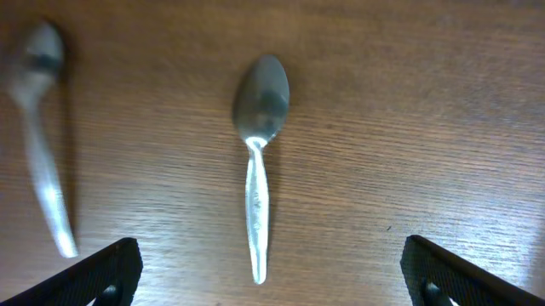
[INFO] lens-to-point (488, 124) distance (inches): 5.5
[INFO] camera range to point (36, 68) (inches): 5.5
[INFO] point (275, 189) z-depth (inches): 6.1
